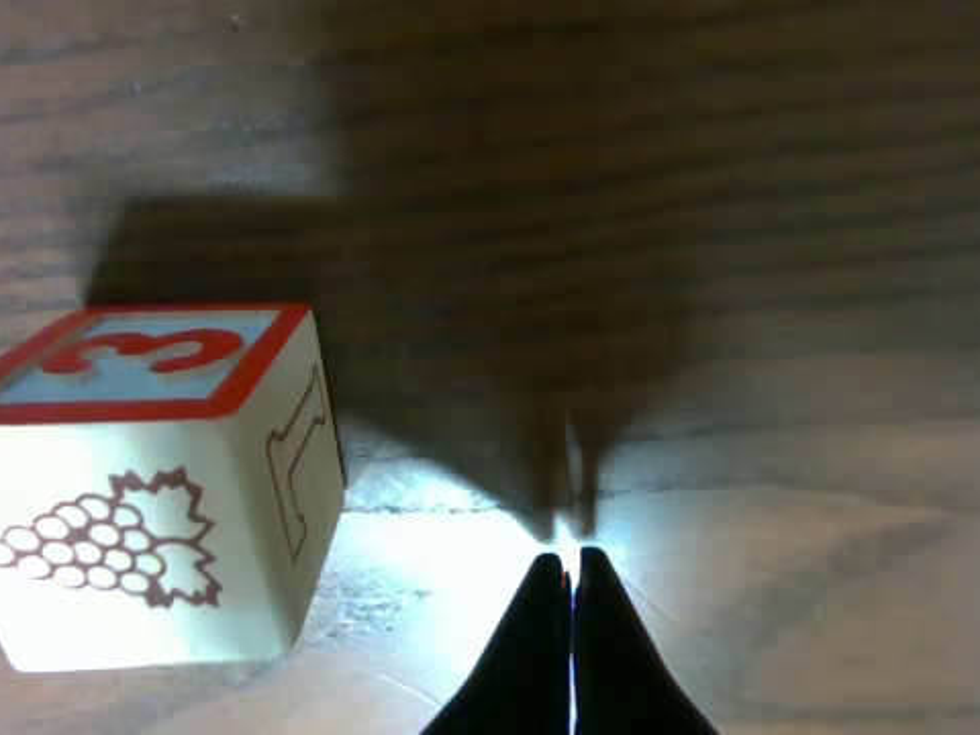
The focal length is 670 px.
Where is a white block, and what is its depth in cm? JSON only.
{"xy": [127, 468], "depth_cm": 6.3}
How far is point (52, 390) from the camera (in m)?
0.07
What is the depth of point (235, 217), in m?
0.08
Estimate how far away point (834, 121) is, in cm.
7.9
